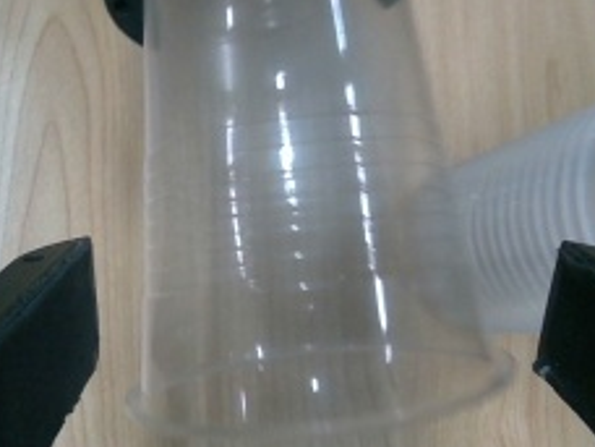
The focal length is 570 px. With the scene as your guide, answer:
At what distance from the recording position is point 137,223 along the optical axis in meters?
0.199

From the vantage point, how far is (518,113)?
0.270 m

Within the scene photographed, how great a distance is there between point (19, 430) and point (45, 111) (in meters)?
0.150

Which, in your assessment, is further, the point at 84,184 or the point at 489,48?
the point at 489,48

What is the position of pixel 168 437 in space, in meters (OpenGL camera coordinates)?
(-0.045, -0.074, -0.191)

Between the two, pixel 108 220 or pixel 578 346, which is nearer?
pixel 578 346

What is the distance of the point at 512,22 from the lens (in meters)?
0.278

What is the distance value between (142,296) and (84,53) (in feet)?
0.295

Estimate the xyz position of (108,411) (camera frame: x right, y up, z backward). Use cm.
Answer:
(-6.4, -6.3, -18.5)

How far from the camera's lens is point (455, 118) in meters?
0.256

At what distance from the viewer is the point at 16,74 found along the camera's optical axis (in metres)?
0.192

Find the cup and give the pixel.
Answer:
[298, 194]

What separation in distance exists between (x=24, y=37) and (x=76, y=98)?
2.7cm

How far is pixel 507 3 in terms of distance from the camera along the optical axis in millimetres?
279

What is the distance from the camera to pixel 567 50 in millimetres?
288

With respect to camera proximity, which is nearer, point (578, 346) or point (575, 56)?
point (578, 346)

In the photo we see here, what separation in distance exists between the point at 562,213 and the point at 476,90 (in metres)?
0.119

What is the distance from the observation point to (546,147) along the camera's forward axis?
6.85 inches
